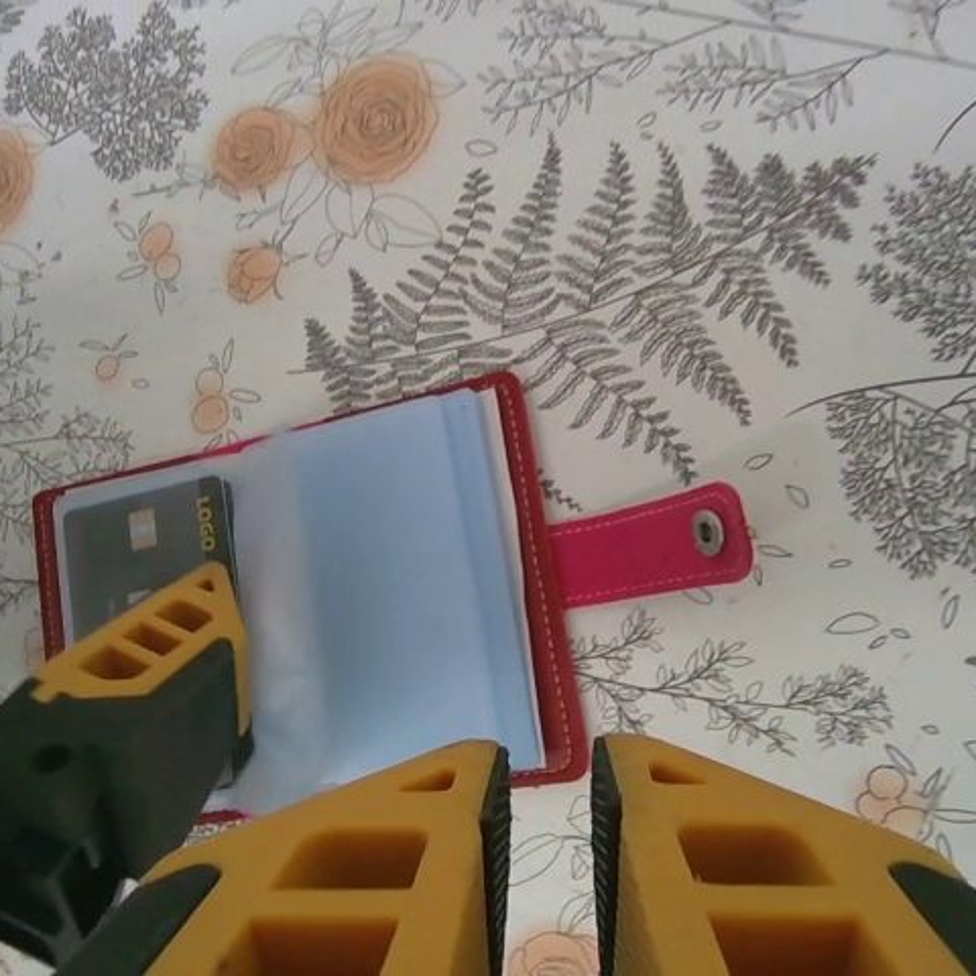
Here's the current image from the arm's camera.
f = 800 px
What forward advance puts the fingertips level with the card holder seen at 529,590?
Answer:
~10.2 centimeters
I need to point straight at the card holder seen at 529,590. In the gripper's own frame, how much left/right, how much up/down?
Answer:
left by 0.5 centimeters and down by 4.2 centimeters
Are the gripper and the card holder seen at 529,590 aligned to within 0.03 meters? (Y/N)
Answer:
N
